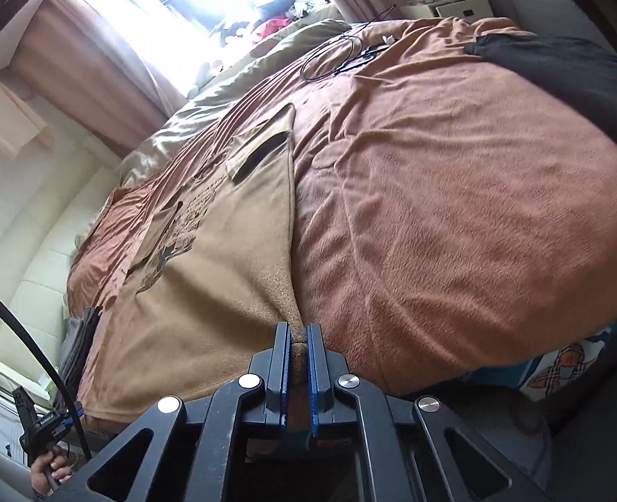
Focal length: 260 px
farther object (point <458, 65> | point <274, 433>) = point <458, 65>
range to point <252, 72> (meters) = 1.09
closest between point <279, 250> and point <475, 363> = point <475, 363>
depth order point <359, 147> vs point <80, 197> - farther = point <80, 197>
